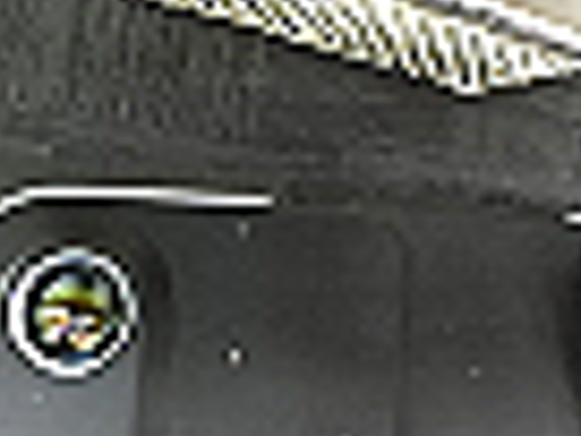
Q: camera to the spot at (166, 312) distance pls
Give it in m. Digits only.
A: 0.355
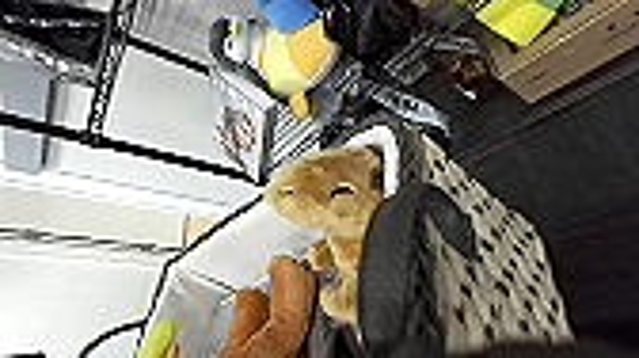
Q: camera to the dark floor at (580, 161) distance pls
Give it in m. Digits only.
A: 0.820
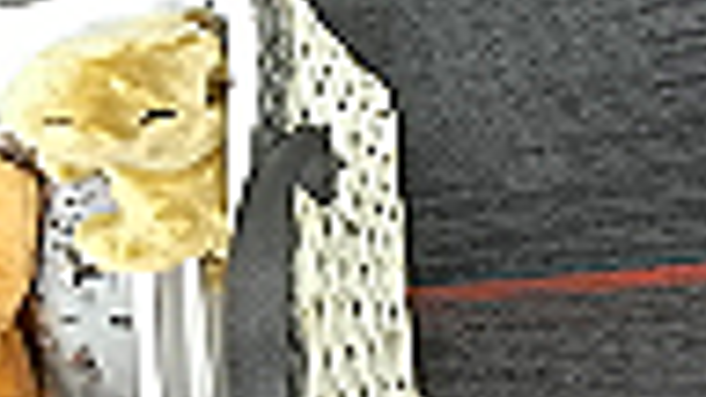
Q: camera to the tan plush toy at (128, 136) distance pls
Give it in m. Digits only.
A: 0.198
